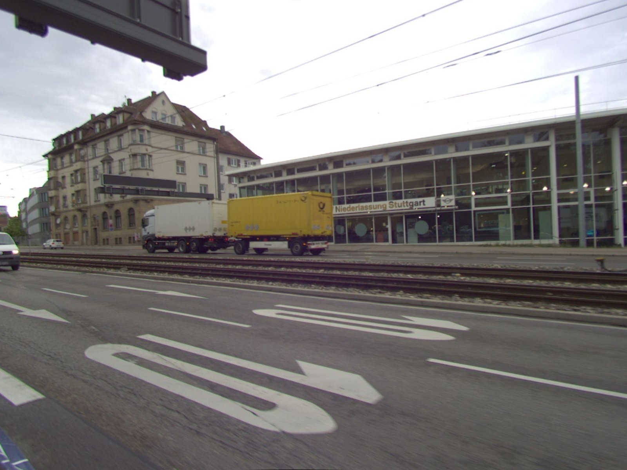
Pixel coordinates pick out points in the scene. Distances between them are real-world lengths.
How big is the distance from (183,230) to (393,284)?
937 inches

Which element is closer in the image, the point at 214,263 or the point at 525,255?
the point at 214,263

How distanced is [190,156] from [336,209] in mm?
40590

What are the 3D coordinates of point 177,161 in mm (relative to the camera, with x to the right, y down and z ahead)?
(-19959, -10419, 56563)

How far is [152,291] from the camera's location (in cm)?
1156

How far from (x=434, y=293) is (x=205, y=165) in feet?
185

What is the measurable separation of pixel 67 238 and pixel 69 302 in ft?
215

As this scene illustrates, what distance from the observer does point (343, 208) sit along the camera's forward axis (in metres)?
25.4

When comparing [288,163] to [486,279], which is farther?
[288,163]

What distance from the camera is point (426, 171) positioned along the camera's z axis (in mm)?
70411

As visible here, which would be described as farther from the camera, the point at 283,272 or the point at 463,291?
the point at 283,272

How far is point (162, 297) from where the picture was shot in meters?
10.1

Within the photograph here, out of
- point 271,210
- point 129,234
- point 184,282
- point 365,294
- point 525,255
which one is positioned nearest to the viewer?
point 365,294

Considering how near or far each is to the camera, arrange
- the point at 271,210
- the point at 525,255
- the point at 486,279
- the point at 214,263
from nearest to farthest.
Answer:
1. the point at 486,279
2. the point at 214,263
3. the point at 525,255
4. the point at 271,210

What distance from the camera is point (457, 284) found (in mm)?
10292

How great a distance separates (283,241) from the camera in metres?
25.6

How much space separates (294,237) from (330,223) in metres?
2.53

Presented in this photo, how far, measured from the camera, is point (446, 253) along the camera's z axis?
25.2 m

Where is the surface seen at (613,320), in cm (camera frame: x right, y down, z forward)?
(479, 133, 645)

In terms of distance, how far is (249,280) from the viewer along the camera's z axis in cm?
1270

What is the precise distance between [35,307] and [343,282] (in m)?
8.00

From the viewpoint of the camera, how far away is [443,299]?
861 cm

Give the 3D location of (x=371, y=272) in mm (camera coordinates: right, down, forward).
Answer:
(2072, 1293, 14089)
